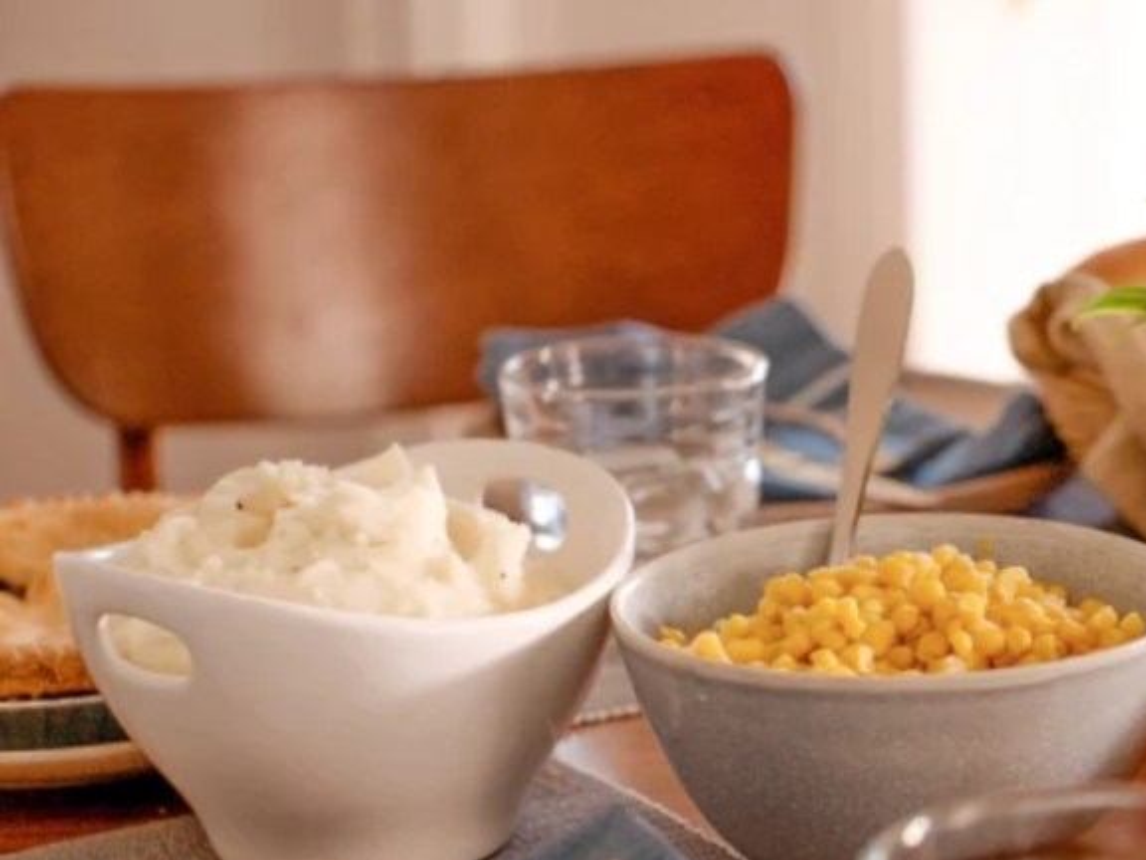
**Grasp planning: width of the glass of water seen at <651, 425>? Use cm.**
approx. 8.4 cm

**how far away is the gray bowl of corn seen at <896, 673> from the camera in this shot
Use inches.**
approx. 39.6 in

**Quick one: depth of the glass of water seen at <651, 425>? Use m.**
approx. 1.306 m

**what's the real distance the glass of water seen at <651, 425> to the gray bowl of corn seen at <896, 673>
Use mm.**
approx. 327 mm

